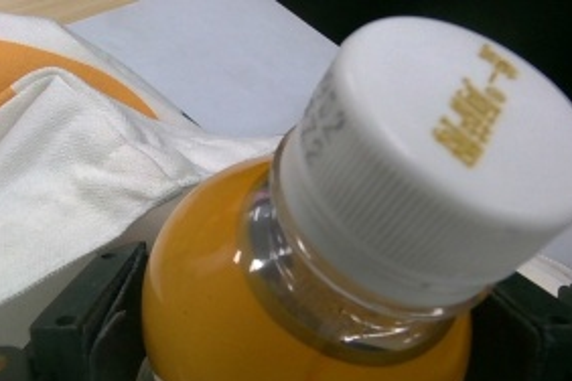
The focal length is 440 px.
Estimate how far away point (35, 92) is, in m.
0.130
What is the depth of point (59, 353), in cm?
6.6
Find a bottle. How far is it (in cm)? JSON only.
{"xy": [331, 252], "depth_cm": 4.3}
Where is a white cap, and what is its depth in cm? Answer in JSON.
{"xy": [439, 175], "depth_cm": 3.8}
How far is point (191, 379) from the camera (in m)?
0.057
